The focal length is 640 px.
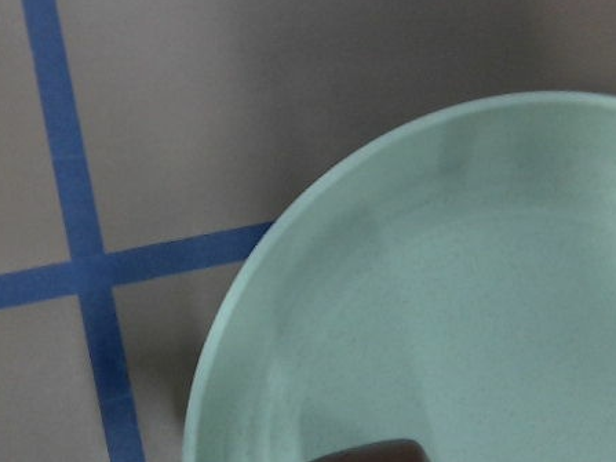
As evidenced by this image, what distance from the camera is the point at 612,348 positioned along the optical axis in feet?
0.62

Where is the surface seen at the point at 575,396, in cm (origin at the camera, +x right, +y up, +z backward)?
(7.9, -4.9, -18.9)

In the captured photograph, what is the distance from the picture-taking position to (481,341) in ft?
0.62

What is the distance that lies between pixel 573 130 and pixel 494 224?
3.4 centimetres

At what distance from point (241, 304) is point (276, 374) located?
28 millimetres

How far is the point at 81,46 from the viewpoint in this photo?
187 mm

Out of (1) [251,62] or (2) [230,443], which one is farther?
(1) [251,62]

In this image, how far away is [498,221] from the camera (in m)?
0.19

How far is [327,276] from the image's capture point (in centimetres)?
18.1

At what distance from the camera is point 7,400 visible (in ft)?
0.59

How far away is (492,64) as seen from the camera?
7.75 inches

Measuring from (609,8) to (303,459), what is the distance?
0.542ft

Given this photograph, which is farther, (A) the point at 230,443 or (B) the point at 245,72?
(B) the point at 245,72

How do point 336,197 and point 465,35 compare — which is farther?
point 465,35

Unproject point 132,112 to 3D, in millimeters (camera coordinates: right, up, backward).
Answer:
(-51, 35, -187)

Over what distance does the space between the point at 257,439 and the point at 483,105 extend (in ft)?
0.36

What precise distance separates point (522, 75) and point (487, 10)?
23 millimetres

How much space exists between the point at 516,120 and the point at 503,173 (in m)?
0.02

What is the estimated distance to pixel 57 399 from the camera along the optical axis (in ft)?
0.59

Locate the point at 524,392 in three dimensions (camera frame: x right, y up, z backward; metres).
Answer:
(0.064, -0.048, -0.188)

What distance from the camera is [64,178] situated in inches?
7.28
